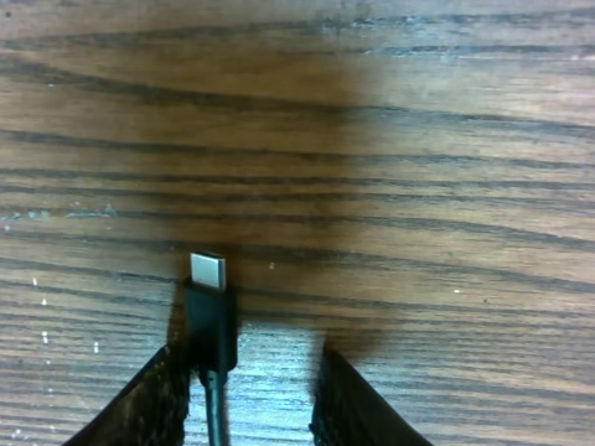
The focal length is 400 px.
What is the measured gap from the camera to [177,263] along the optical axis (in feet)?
0.284

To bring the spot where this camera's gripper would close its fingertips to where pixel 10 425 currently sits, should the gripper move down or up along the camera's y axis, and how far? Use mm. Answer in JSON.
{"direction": "down", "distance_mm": 20}

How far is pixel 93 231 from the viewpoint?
0.083 m

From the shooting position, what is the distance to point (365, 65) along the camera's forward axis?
0.075 metres

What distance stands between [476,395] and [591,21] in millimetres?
82

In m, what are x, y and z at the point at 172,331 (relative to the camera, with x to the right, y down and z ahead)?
(-0.029, 0.025, 0.092)

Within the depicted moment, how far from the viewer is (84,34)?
0.071 meters

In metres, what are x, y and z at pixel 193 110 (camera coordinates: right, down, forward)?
(-0.020, -0.022, 0.076)

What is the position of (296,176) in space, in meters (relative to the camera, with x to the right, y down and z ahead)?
(0.000, -0.009, 0.081)

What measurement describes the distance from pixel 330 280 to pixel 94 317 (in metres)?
0.055

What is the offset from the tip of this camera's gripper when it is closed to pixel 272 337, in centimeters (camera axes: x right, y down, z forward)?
(0.3, -0.8, -0.1)

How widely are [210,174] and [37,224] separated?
4.0 centimetres

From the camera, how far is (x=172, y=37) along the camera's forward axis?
0.235 ft

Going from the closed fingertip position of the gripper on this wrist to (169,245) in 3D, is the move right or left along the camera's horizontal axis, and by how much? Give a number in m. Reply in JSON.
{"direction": "left", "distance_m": 0.018}

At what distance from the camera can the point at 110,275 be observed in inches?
3.42

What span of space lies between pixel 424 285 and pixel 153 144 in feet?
0.212

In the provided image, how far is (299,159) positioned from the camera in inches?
3.16

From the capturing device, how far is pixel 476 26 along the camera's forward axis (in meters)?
0.074

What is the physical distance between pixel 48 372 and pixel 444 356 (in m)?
0.096

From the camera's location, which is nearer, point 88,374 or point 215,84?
point 215,84

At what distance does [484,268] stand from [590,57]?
43mm

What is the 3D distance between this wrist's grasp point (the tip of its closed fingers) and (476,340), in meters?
0.051

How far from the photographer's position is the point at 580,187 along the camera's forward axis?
3.33 inches
